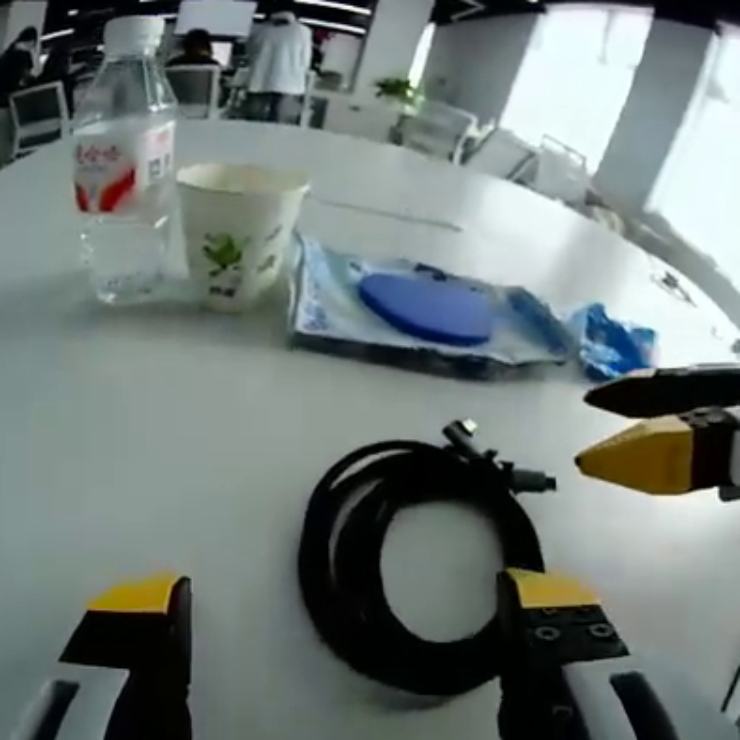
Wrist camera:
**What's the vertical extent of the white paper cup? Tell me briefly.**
It stands 7.9 centimetres high.

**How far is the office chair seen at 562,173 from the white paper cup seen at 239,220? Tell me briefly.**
Estimated: 233.7 centimetres.

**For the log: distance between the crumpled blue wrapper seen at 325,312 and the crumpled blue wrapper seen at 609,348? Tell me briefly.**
About 27.5 centimetres, straight-line.

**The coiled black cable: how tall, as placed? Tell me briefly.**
It's 1.5 centimetres tall.

